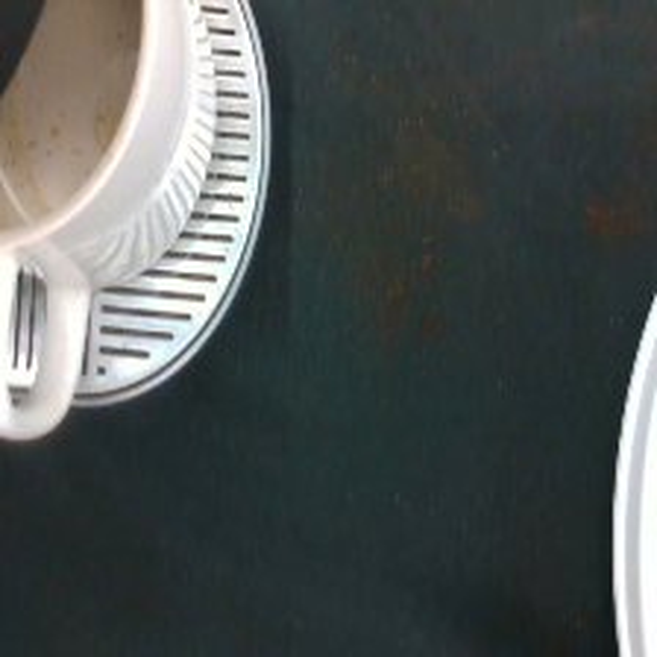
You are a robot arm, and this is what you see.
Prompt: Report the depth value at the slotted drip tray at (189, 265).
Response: 11.7 in.

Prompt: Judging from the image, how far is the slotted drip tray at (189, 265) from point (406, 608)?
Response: 5.4 in.

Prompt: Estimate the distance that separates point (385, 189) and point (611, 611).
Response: 6.2 in.

